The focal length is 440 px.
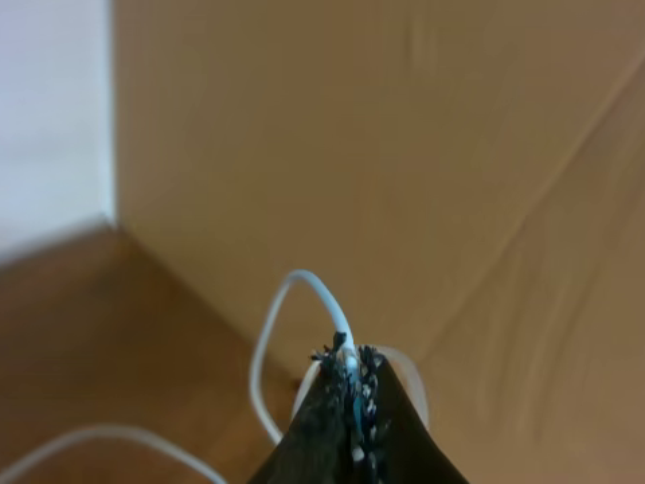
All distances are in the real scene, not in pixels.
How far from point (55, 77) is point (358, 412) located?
1.544 feet

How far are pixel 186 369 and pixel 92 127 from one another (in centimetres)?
27.9

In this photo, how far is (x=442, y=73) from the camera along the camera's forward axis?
0.27 m

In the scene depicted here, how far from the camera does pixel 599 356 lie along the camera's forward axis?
285mm

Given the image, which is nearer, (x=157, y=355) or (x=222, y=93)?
(x=222, y=93)

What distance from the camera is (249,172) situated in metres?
0.40

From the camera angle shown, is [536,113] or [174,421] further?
[174,421]

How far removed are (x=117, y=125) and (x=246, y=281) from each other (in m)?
0.23

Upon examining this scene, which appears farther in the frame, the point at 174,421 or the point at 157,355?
the point at 157,355

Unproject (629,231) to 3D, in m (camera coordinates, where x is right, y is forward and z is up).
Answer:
(0.182, 0.246, 0.006)

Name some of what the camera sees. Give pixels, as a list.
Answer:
- freed white cable (307, 277)

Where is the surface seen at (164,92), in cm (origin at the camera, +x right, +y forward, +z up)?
(-15.1, 42.6, 14.4)

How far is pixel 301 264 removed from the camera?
1.354ft

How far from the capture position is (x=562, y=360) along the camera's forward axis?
0.30m

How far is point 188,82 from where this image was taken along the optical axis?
0.40 m

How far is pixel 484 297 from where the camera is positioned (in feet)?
1.04

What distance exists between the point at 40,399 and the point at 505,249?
0.43 meters

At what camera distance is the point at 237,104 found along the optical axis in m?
0.38
